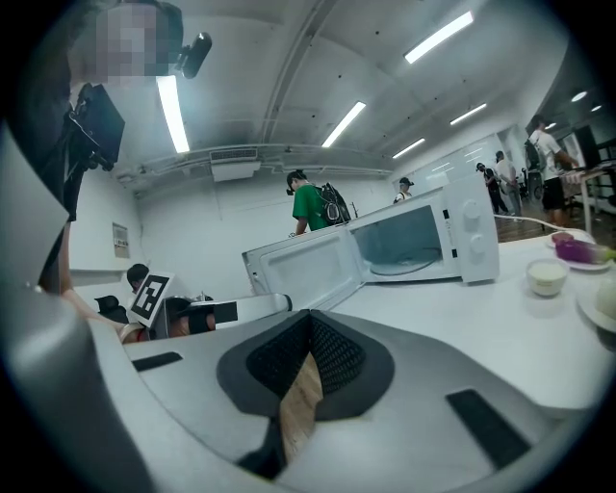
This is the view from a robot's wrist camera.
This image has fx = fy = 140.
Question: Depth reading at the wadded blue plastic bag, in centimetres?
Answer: not in view

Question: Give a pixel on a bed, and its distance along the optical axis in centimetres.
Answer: not in view

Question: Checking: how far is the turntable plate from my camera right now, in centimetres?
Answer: 44 centimetres

